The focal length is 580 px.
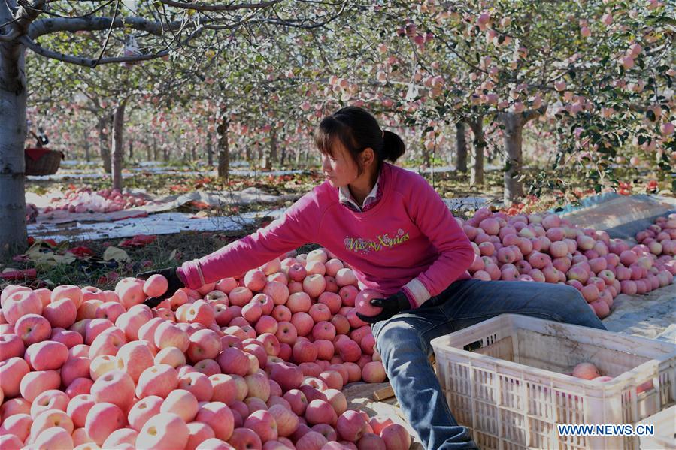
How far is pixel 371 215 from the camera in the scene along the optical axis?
2.70 metres

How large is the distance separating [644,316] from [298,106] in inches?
242

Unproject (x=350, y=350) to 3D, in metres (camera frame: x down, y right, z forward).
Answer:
(0.72, 0.07, 3.29)

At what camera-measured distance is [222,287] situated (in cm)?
348

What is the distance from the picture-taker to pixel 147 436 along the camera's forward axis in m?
1.77

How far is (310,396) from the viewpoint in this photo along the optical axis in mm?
2568

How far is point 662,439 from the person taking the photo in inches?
61.1

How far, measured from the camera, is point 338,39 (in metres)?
9.52

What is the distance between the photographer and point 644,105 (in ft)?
20.2

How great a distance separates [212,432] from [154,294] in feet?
3.75

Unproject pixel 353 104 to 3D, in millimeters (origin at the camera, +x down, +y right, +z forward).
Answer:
(-1598, 199, 7629)

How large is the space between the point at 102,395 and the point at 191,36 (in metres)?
3.09

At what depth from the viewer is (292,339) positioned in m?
3.28

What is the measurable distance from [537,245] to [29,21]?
4085mm

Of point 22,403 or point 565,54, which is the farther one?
point 565,54

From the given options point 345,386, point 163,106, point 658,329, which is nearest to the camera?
point 345,386

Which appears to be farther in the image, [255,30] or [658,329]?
[255,30]

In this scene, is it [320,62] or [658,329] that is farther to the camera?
[320,62]

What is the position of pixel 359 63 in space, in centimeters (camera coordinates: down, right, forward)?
(-208, 27, 742)

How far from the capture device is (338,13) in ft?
12.8

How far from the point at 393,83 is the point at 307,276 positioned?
446 centimetres

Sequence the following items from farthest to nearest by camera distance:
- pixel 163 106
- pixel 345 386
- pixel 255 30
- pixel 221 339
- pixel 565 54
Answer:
pixel 163 106
pixel 565 54
pixel 255 30
pixel 345 386
pixel 221 339

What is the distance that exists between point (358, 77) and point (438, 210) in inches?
213
